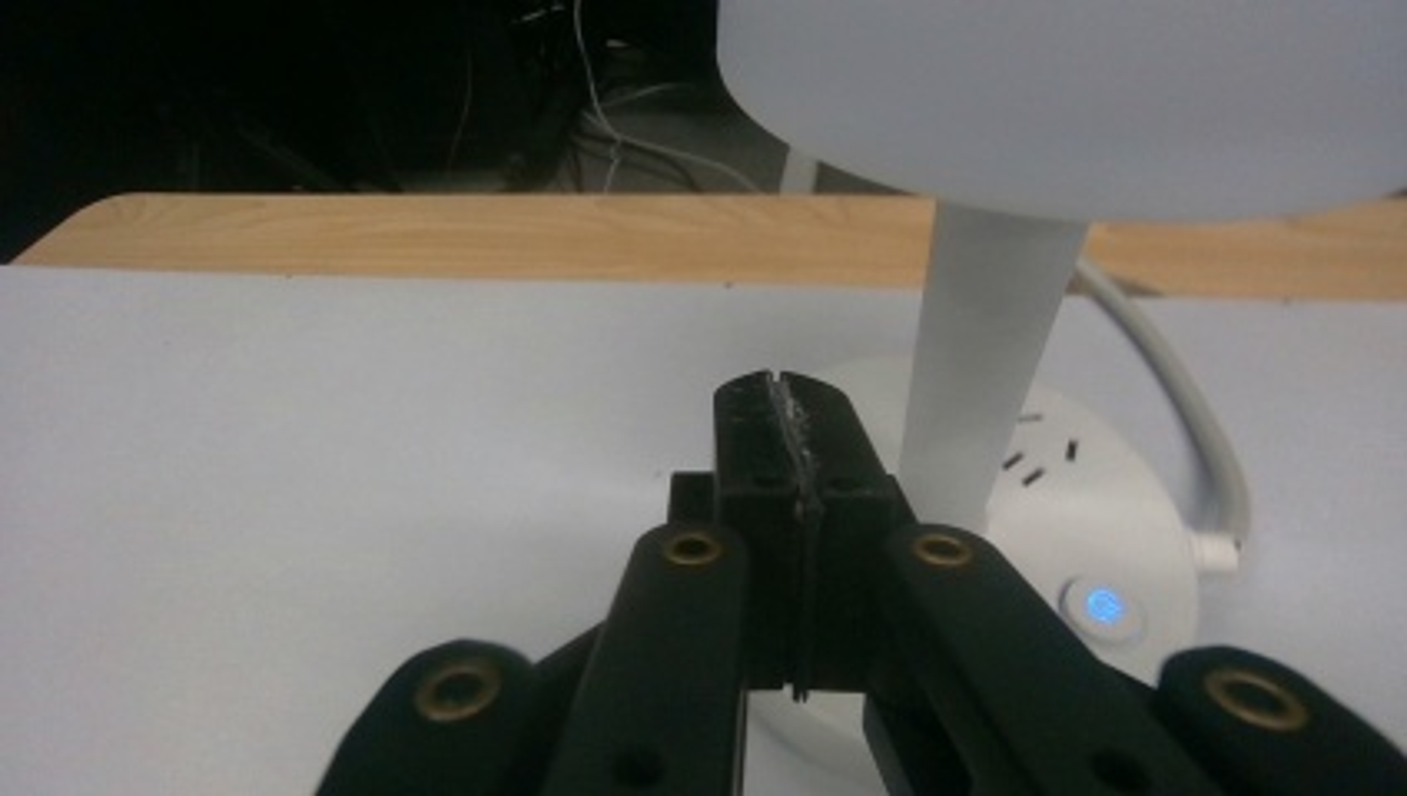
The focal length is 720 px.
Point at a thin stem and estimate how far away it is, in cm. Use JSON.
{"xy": [987, 349], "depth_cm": 12.6}
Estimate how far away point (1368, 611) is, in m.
0.181
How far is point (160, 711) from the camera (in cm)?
19.0
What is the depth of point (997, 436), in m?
0.143
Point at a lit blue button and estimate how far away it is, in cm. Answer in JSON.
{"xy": [1103, 608], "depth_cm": 15.6}
